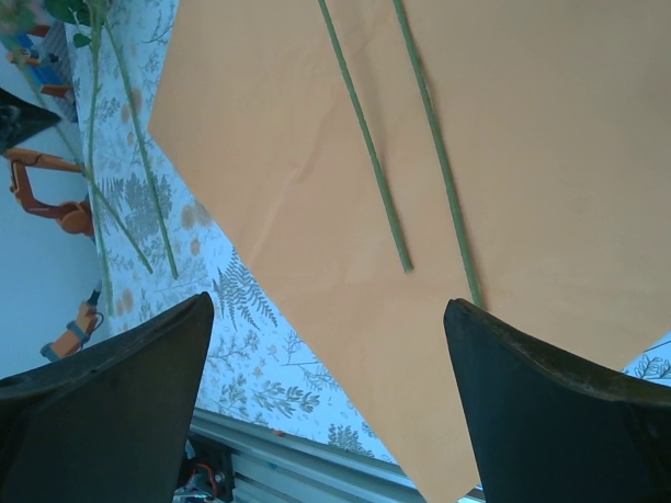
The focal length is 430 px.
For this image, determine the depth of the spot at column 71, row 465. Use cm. 7.0 centimetres
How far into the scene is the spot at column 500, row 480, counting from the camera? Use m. 0.101 metres
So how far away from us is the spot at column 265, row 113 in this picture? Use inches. 16.5 inches
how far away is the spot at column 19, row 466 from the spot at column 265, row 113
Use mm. 395 millimetres
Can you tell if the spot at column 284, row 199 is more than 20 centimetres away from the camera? yes
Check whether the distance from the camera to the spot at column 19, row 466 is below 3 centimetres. no
